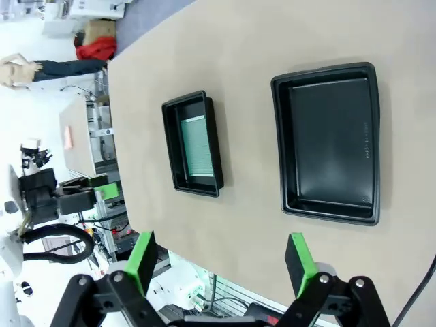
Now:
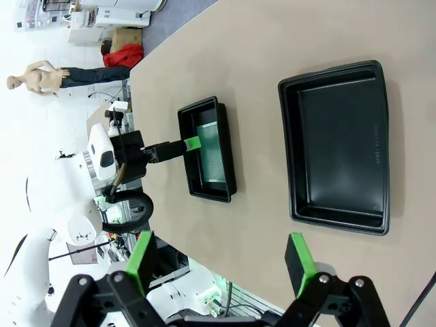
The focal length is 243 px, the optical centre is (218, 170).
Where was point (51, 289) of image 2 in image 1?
[29, 289]
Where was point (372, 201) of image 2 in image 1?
[362, 193]
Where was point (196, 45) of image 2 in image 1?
[182, 38]
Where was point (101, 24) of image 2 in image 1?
[75, 15]
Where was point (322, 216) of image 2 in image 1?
[313, 209]
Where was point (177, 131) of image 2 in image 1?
[161, 124]
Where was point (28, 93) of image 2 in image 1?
[0, 88]
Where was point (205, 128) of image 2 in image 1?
[190, 122]
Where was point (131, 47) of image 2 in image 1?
[104, 39]
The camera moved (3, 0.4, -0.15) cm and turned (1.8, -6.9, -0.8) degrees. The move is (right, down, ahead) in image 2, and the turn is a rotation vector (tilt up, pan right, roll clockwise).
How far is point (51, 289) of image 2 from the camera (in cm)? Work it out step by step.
Match in image 1: (29, 289)
Lens distortion: too large to triangulate
Estimated depth ≈ 175.3 cm
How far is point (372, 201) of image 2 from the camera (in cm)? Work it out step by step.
Match in image 1: (362, 193)
Lens distortion: too large to triangulate
Estimated depth ≈ 25.3 cm
